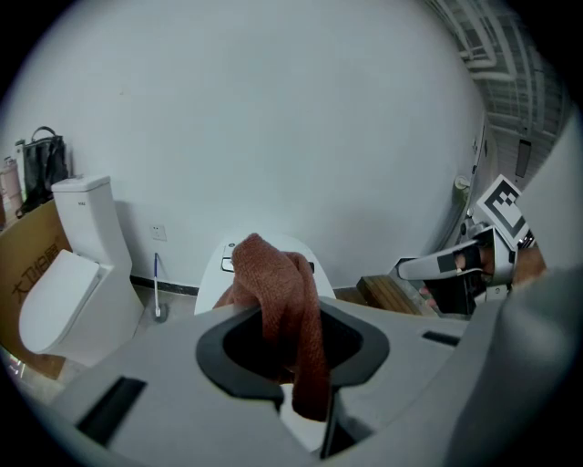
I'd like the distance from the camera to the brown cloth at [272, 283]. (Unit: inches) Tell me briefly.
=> The camera is separated from the brown cloth at [272, 283] by 3.1 in.
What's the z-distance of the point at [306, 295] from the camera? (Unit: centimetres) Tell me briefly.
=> The point at [306, 295] lies at roughly 8.7 cm from the camera.
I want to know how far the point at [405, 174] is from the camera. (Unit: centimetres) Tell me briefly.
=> The estimated depth of the point at [405, 174] from the camera is 59.9 cm.
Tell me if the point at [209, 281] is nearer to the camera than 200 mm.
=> no
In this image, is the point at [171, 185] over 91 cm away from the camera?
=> no
